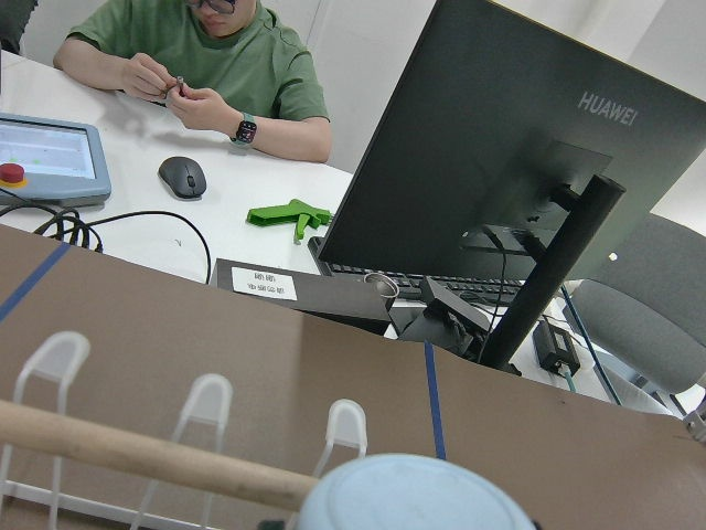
At what distance from the camera does pixel (399, 97) appear?
[A] 321 mm
[B] 213 mm
[C] 485 mm
[D] 731 mm
Answer: [C]
So how far away from us is pixel (216, 497) in this picture?
[A] 211 mm
[B] 362 mm
[C] 72 mm
[D] 123 mm
Answer: [B]
Are the camera and pixel (207, 390) separated by more than 400 mm?
[A] No
[B] Yes
Answer: [A]
Depth estimate for pixel (685, 315), please.
[A] 1471 mm
[B] 2975 mm
[C] 6016 mm
[D] 12165 mm
Answer: [A]
Give the depth of pixel (91, 63) relative to the camera.
[A] 3237 mm
[B] 1042 mm
[C] 1837 mm
[D] 592 mm
Answer: [B]
